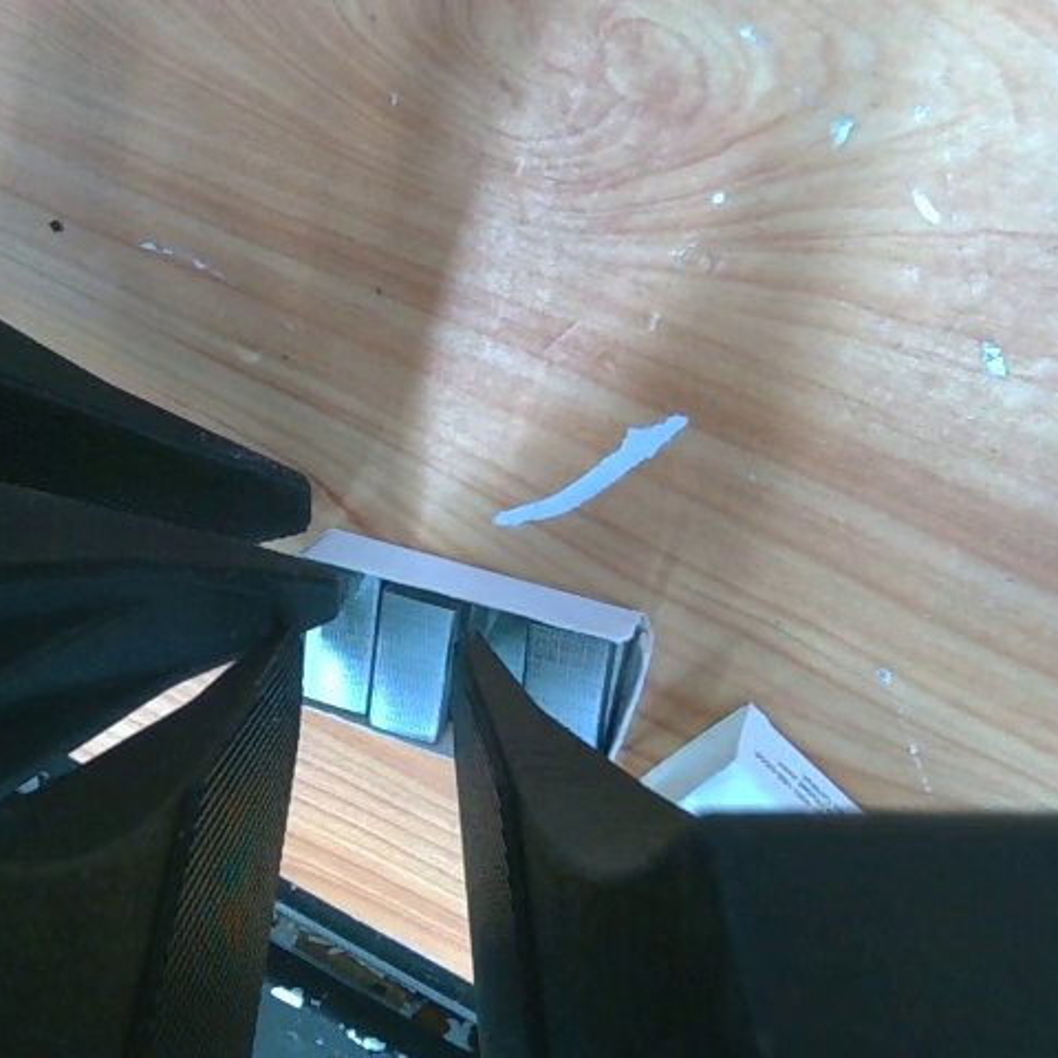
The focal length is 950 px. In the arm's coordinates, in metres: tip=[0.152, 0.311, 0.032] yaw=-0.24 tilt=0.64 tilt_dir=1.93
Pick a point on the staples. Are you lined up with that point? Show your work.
Staples: pixel (413, 660)
Where the gripper would land if lowered vertically: (387, 635)
Gap right in the image ≈ 0.005 m
Gap up in the image ≈ -0.004 m
Image right, in the arm's axes = (cos(yaw), sin(yaw)) = (cos(-0.24), sin(-0.24)) = (0.971, -0.238)
Image up, in the arm's axes = (-sin(yaw), cos(yaw)) = (0.238, 0.971)
Move = gap right * image right + gap up * image up = 0.005 * (0.971, -0.238) + (-0.004) * (0.238, 0.971) = (0.004, -0.005) m
Goal = tip + move = (0.152, 0.311) + (0.004, -0.005) = (0.156, 0.306) m
Distance to move = sqrt(0.004^2 + (-0.005)^2) = 0.006 m
Lined up (within 0.02 m)? 0.006 < 0.02, so yes
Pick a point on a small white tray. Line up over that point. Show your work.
Small white tray: pixel (479, 580)
Where the gripper would land if lowered vertically: (387, 635)
Gap right in the image ≈ 0.012 m
Gap up in the image ≈ 0.008 m
Image right, in the arm's axes = (cos(yaw), sin(yaw)) = (cos(-0.24), sin(-0.24)) = (0.971, -0.238)
Image up, in the arm's axes = (-sin(yaw), cos(yaw)) = (0.238, 0.971)
Move = gap right * image right + gap up * image up = 0.012 * (0.971, -0.238) + 0.008 * (0.238, 0.971) = (0.014, 0.005) m
Goal = tip + move = (0.152, 0.311) + (0.014, 0.005) = (0.166, 0.316) m
Distance to move = sqrt(0.014^2 + 0.005^2) = 0.015 m
Lined up before moving (within 0.02 m)? 0.015 < 0.02, so yes
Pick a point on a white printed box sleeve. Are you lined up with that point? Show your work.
White printed box sleeve: pixel (754, 774)
Where the gripper would land if lowered vertically: (387, 635)
Gap right in the image ≈ 0.058 m
Gap up in the image ≈ -0.011 m
Image right, in the arm's axes = (cos(yaw), sin(yaw)) = (cos(-0.24), sin(-0.24)) = (0.971, -0.238)
Image up, in the arm's axes = (-sin(yaw), cos(yaw)) = (0.238, 0.971)
Move = gap right * image right + gap up * image up = 0.058 * (0.971, -0.238) + (-0.011) * (0.238, 0.971) = (0.054, -0.024) m
Goal = tip + move = (0.152, 0.311) + (0.054, -0.024) = (0.206, 0.287) m
Distance to move = sqrt(0.054^2 + (-0.024)^2) = 0.059 m
Lined up (within 0.02 m)? 0.059 >= 0.02, so no
